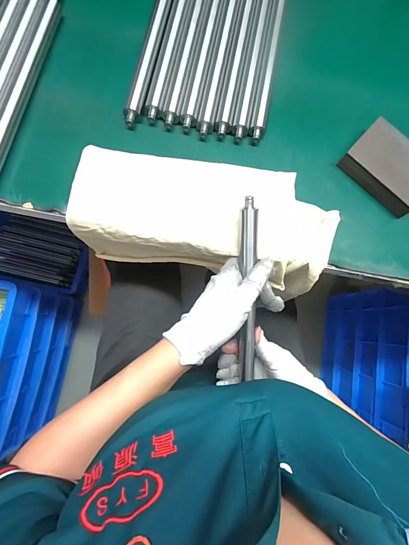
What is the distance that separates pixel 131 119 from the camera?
1.084 feet

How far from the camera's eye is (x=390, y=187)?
1.062 feet

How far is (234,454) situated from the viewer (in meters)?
0.197

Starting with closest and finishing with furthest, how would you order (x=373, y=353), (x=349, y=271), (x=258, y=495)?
(x=258, y=495)
(x=349, y=271)
(x=373, y=353)

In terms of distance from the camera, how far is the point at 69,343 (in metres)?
0.955

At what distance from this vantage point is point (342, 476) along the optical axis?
183 mm

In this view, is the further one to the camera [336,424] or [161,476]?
[336,424]

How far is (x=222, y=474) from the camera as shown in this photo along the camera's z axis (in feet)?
0.606

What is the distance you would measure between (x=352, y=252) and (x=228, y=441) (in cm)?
24.3

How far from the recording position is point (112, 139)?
330 mm

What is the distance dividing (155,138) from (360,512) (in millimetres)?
365

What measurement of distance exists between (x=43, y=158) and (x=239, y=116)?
0.218 meters

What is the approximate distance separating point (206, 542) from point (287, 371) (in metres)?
0.229

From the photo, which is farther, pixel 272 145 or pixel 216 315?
pixel 272 145

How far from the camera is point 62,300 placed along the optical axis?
2.740 feet

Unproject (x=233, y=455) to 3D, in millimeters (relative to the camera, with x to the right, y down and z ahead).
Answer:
(20, 123, 196)

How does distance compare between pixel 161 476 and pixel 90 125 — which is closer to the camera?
pixel 161 476

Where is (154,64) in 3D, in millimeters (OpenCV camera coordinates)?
(-57, -237, 342)

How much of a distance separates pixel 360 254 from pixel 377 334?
1.788 ft

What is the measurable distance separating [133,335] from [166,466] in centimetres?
26.2

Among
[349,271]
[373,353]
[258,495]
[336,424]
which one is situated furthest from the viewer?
[373,353]

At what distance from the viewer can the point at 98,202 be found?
0.313 meters

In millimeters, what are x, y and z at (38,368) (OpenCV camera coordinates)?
(-433, 251, 780)
